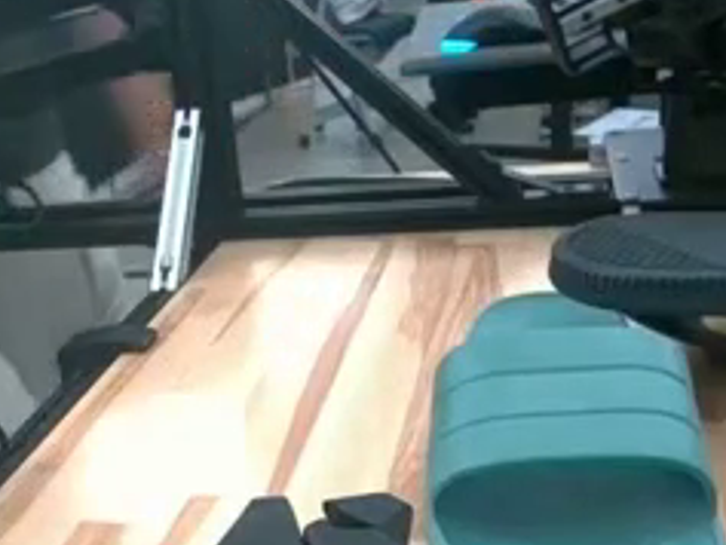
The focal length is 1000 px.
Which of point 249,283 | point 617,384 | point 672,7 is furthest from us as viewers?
point 249,283

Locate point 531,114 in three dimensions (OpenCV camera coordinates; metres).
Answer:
(0.180, -0.172, 1.169)

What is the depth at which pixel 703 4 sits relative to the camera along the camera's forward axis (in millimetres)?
577

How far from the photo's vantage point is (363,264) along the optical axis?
733mm

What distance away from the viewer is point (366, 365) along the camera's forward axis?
0.57 metres

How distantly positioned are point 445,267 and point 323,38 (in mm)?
197

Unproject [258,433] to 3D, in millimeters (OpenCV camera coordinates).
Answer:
(-54, 82, 502)

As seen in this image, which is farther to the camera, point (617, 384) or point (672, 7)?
point (672, 7)

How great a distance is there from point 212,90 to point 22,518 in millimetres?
429

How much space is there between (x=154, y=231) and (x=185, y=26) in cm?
16.4

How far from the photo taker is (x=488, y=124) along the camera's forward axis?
1181 millimetres

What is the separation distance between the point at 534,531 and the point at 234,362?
268mm

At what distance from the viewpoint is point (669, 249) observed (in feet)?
1.59

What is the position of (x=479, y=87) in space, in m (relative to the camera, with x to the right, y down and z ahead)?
(0.123, -0.204, 1.169)

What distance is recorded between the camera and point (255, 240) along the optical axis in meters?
0.81

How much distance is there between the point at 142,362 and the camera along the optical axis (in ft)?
1.95

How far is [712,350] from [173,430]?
0.27m

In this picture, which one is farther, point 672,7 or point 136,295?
point 136,295

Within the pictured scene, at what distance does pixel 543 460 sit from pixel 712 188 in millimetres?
441

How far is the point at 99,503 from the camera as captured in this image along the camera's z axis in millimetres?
445

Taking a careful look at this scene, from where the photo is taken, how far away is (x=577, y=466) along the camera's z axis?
1.177 ft

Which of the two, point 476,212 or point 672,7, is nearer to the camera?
point 672,7

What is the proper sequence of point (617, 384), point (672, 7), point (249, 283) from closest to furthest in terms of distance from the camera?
1. point (617, 384)
2. point (672, 7)
3. point (249, 283)
